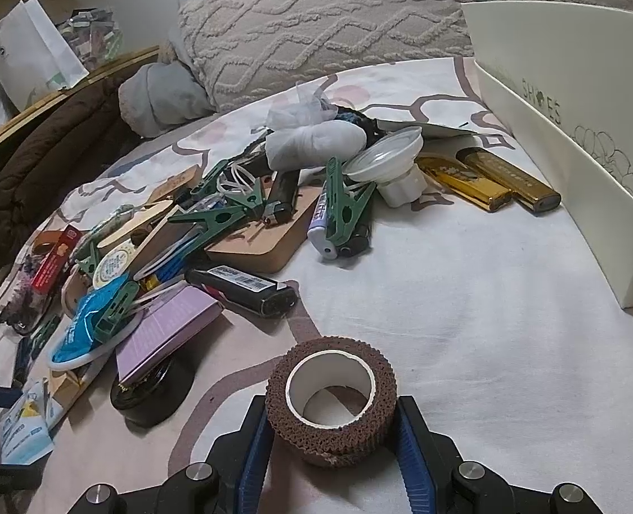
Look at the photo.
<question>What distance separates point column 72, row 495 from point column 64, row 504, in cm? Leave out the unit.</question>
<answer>0.9</answer>
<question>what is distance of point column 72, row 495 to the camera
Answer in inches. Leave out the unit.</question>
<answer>4.5</answer>
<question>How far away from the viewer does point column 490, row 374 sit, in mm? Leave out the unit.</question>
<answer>104</answer>
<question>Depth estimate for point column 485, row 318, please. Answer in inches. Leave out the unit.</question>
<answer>4.9</answer>
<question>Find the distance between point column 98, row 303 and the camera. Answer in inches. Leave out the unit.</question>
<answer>7.4</answer>
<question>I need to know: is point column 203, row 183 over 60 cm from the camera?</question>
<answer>no</answer>
